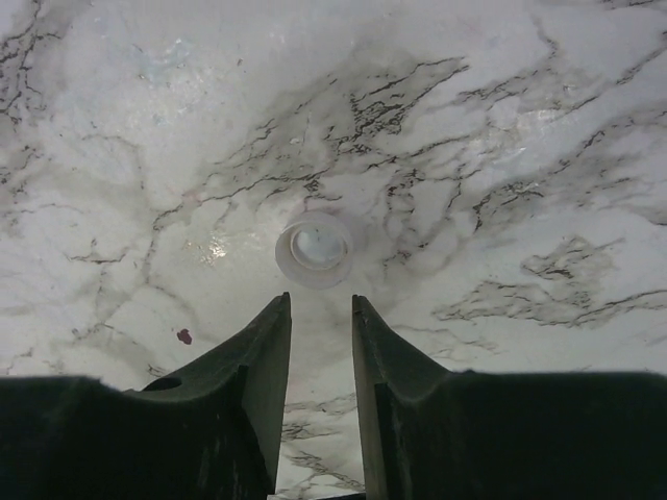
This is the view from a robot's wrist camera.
What's the range from the camera to the small white cap at 316,244? No need to be exact. Roughly 0.17 m.
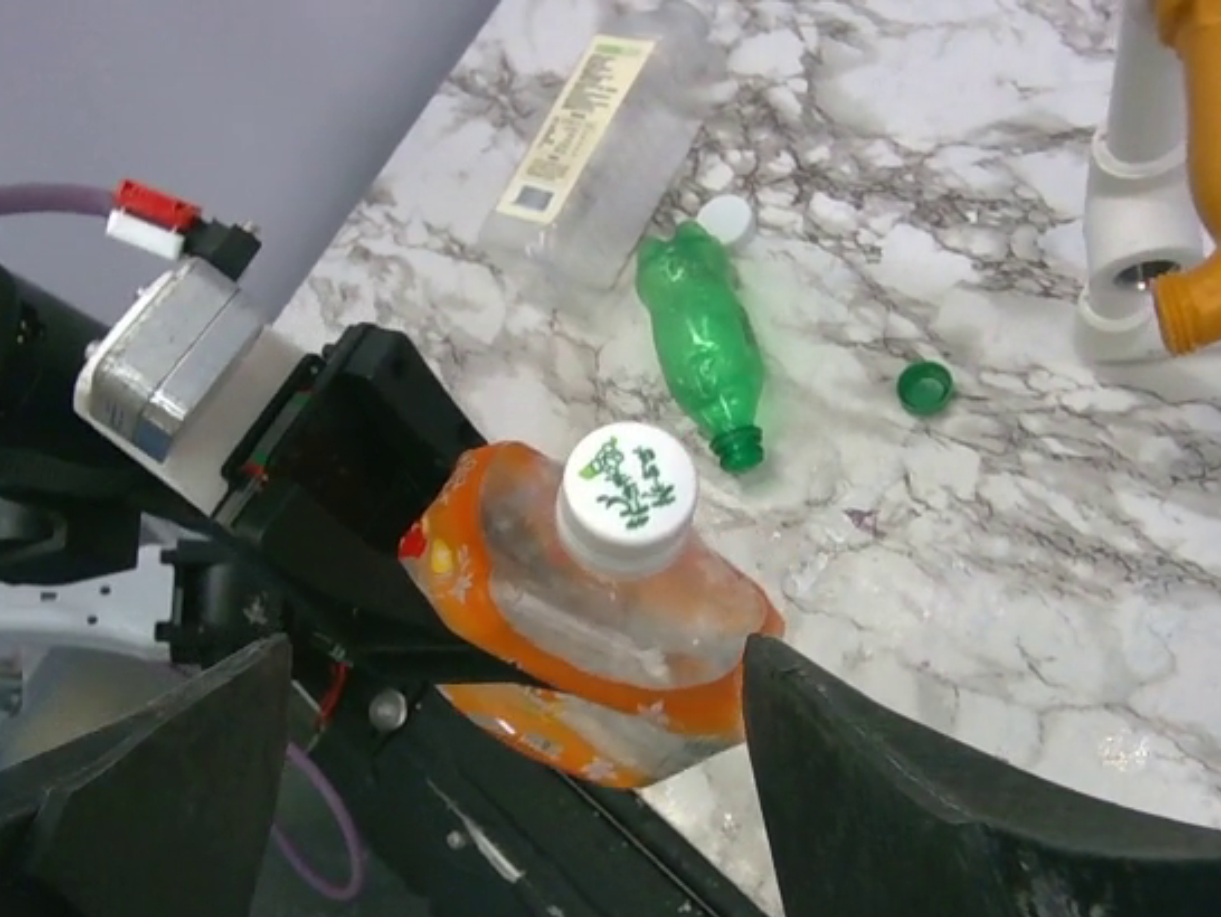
What's the range from the camera to the green cap at 926,385? No need to be exact. Roughly 0.50 m.
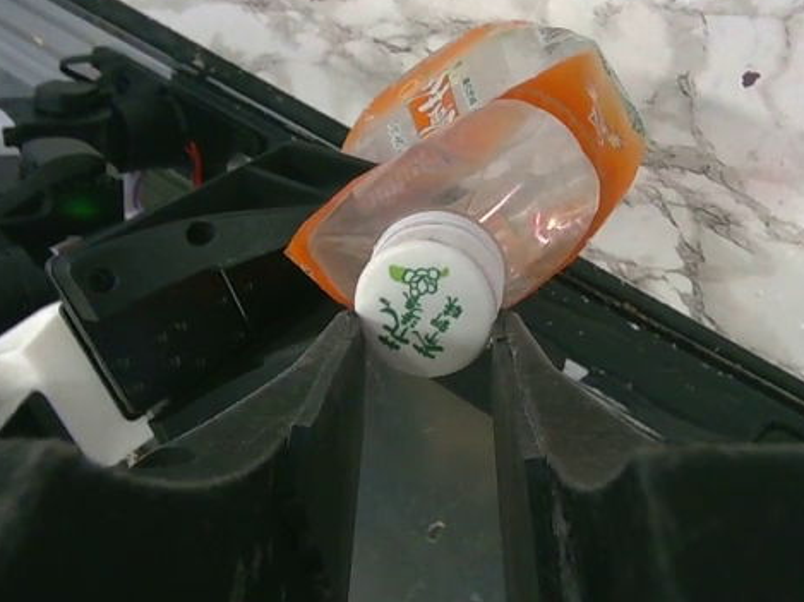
What's the range from the camera to the white cap at 431,285? No need to be exact. Roughly 0.13 m.
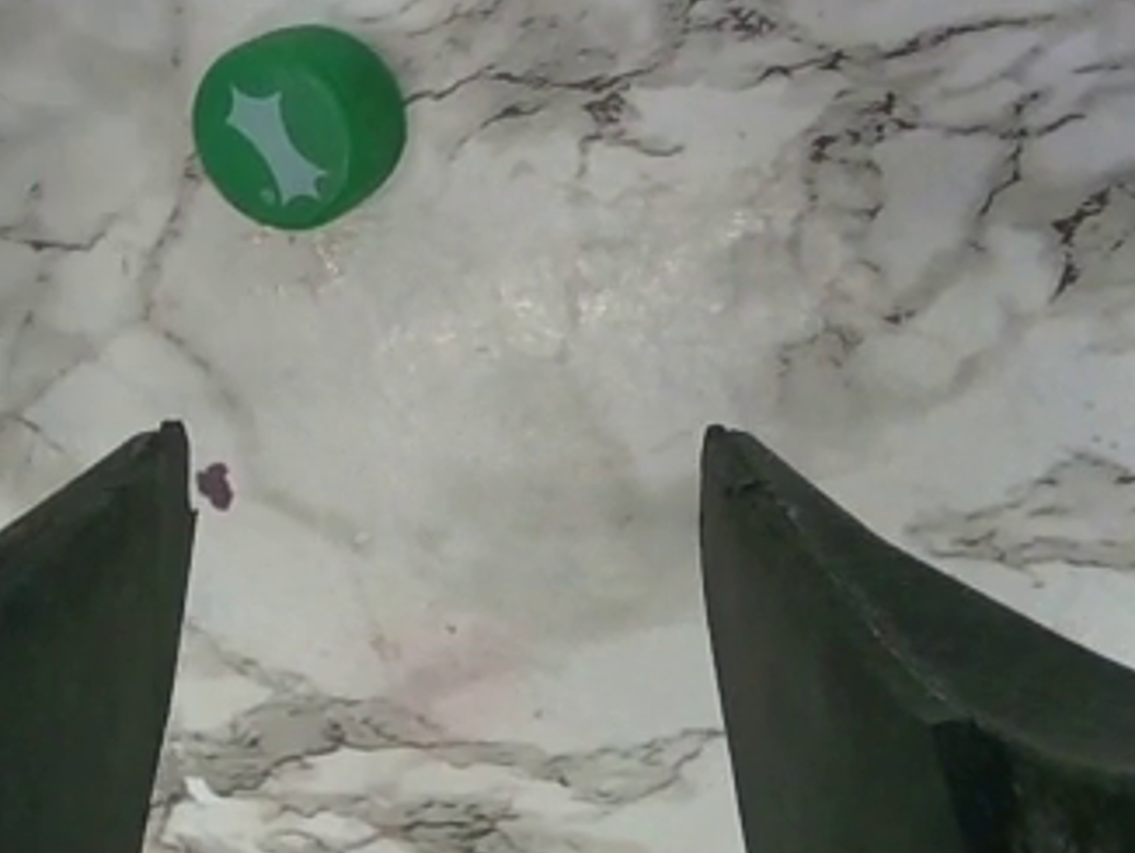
What's the range from the camera to the green cap at 294,116? No need to be exact. Roughly 0.20 m.
